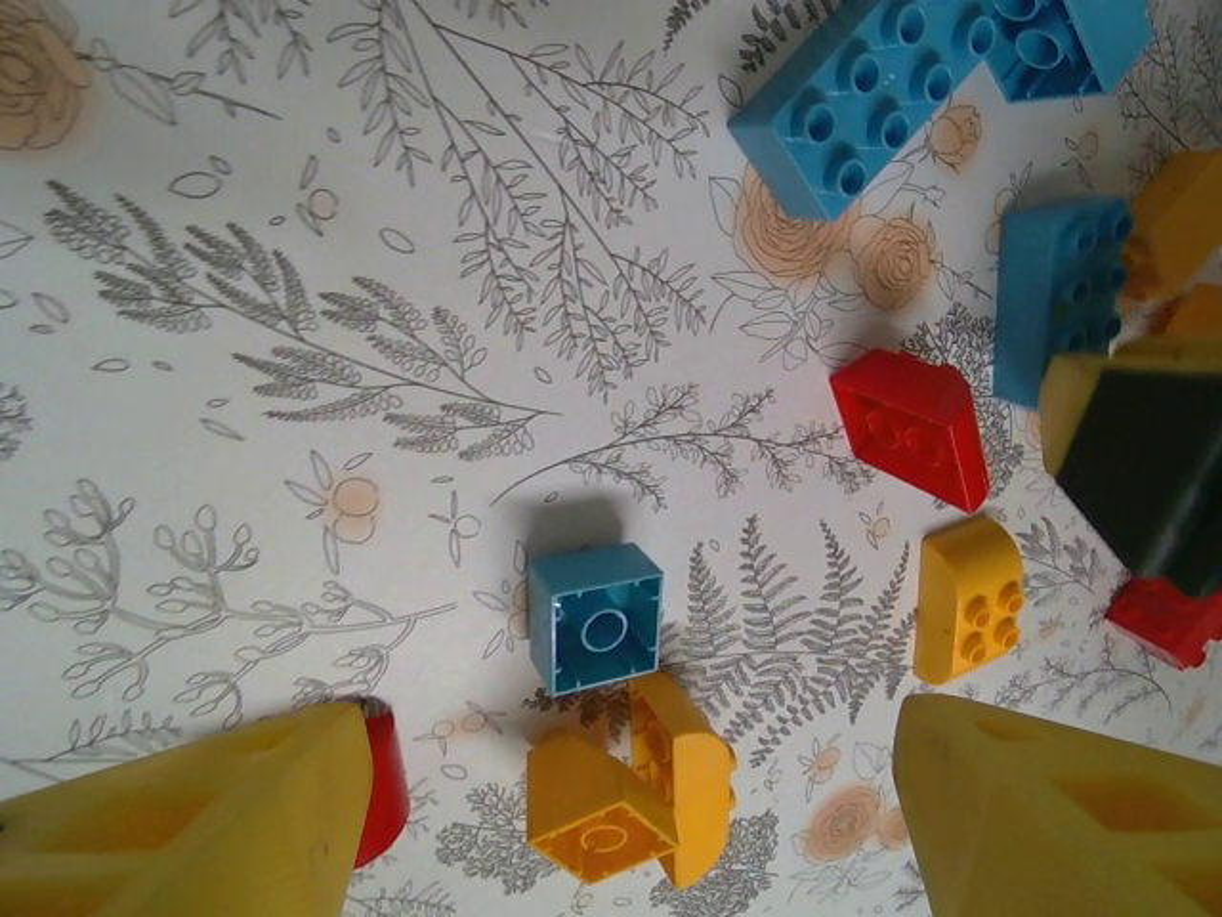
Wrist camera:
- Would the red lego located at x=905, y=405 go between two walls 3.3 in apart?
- yep
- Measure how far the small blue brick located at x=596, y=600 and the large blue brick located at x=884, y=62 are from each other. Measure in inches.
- Roughly 6.0 in in a straight line.
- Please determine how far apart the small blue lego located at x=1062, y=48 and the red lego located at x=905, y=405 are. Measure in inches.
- It comes to 4.0 in.
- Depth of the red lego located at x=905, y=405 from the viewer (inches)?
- It's 7.9 in away.
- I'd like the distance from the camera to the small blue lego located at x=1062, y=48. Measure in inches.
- It's roughly 7.6 in from the lens.
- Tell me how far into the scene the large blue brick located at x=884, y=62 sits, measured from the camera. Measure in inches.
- The camera is 6.9 in from the large blue brick located at x=884, y=62.
